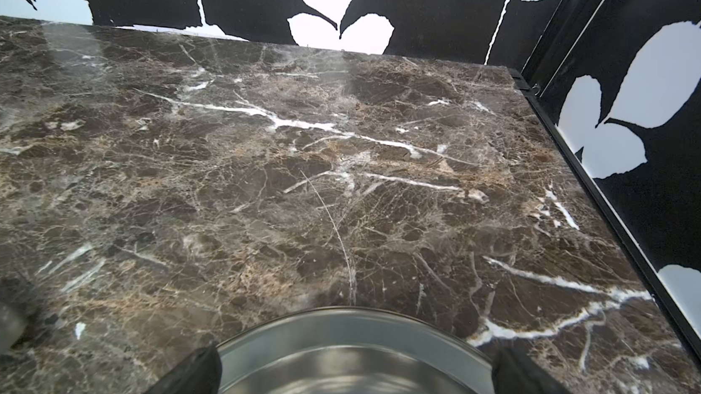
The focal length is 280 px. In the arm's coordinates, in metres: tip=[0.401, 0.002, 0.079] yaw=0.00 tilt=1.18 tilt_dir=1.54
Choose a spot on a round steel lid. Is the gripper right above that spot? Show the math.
Round steel lid: at (330, 373)
Spot straight below the gripper: (344, 392)
Gap right in the image ≈ -0.008 m
Gap up in the image ≈ 0.007 m
Image right, in the arm's axes = (cos(yaw), sin(yaw)) = (cos(0.00), sin(0.00)) = (1.000, 0.000)
Image up, in the arm's axes = (-sin(yaw), cos(yaw)) = (0.000, 1.000)
Move = gap right * image right + gap up * image up = -0.008 * (1.000, 0.000) + 0.007 * (0.000, 1.000) = (-0.008, 0.007) m
Goal = tip + move = (0.401, 0.002) + (-0.008, 0.007) = (0.393, 0.009) m
Distance to move = sqrt((-0.008)^2 + 0.007^2) = 0.011 m
Lined up (within 0.02 m)? 0.011 < 0.02, so yes
